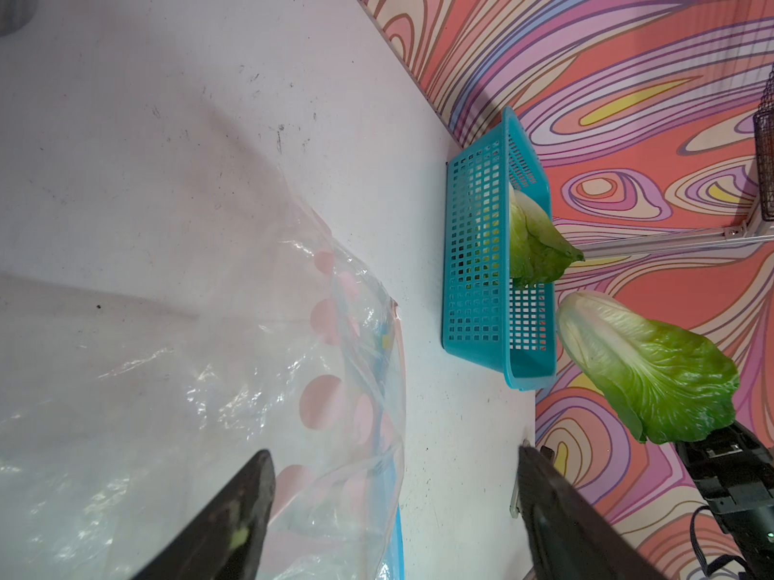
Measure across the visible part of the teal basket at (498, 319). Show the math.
Physical size ~ 30.2 cm
Edges: (491, 129), (499, 370)
Size in pixels = sqrt((499 - 491)**2 + (370 - 129)**2) = 241 px
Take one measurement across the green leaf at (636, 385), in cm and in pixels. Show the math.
Physical size ~ 11.5 cm
Edges: (622, 421), (663, 322)
Size in pixels = sqrt((663 - 622)**2 + (421 - 322)**2) = 107 px
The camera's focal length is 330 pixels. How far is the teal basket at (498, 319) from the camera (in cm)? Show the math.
Depth = focal length * physical size / size in pixels = 330 * 30.2 / 241 = 41.4 cm
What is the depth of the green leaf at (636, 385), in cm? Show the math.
Depth = focal length * physical size / size in pixels = 330 * 11.5 / 107 = 35.5 cm
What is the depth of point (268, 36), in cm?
26.8
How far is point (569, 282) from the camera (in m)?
0.907
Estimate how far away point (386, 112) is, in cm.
39.6
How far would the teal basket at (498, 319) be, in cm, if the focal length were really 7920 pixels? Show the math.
Depth = focal length * physical size / size in pixels = 7920 * 30.2 / 241 = 992.5 cm
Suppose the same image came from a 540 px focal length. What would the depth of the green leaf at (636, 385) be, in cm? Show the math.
Depth = focal length * physical size / size in pixels = 540 * 11.5 / 107 = 58.0 cm
